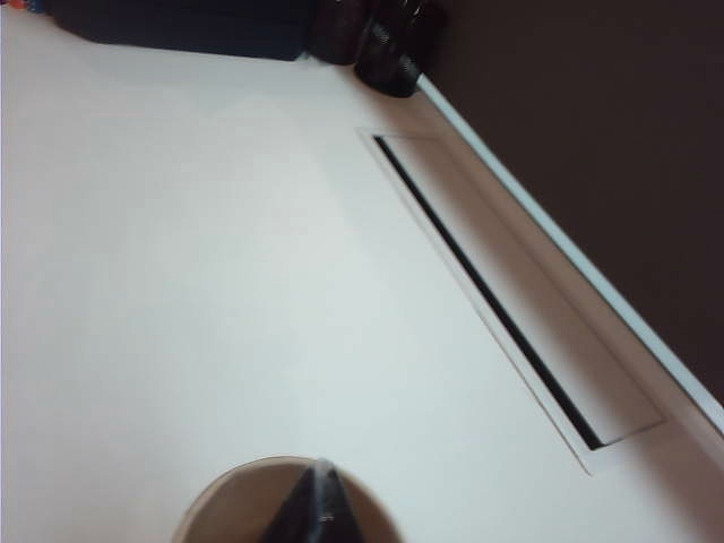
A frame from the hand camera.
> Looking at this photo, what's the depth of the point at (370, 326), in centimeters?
Estimated at 34.8 centimeters.
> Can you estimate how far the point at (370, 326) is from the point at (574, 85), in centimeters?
Straight line: 30.1 centimeters.
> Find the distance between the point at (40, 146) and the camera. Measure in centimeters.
The camera is 36.2 centimeters from the point at (40, 146).
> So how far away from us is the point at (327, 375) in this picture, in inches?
Its depth is about 12.1 inches.
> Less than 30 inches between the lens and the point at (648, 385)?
yep
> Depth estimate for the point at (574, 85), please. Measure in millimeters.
The point at (574, 85) sits about 468 millimeters away.
